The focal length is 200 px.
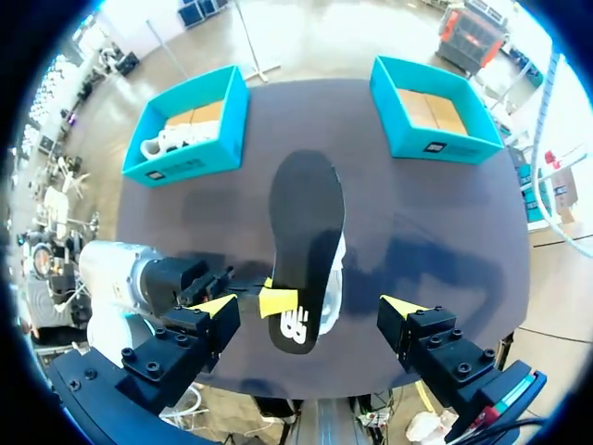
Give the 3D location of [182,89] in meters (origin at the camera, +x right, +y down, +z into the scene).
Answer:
(-0.416, -0.452, 0.413)

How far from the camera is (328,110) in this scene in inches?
19.64

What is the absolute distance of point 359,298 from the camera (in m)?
0.421

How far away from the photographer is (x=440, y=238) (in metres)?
0.432

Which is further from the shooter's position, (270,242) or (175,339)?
(270,242)

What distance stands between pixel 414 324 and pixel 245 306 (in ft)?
0.509

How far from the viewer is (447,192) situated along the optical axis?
450 millimetres

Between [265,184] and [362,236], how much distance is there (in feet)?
0.878

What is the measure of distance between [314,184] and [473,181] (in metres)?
0.583

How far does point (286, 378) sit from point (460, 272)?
0.548m

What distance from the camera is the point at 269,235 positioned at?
0.452m

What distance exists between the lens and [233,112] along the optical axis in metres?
0.404

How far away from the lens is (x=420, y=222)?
44.1 centimetres

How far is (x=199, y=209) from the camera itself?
0.469 m

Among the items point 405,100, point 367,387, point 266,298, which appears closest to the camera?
point 266,298

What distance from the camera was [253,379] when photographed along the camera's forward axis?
395mm

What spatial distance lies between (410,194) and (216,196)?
0.510 metres

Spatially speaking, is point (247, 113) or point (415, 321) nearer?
point (415, 321)

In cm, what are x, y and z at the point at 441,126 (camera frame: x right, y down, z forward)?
(44.1, -33.8, 47.6)

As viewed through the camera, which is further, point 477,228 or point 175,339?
point 477,228

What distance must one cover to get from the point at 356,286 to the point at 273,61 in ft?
7.550

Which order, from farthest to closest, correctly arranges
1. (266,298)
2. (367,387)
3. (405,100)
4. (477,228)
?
(405,100)
(477,228)
(367,387)
(266,298)

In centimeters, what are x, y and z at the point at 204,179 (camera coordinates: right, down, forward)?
(-29.6, -13.7, 48.1)
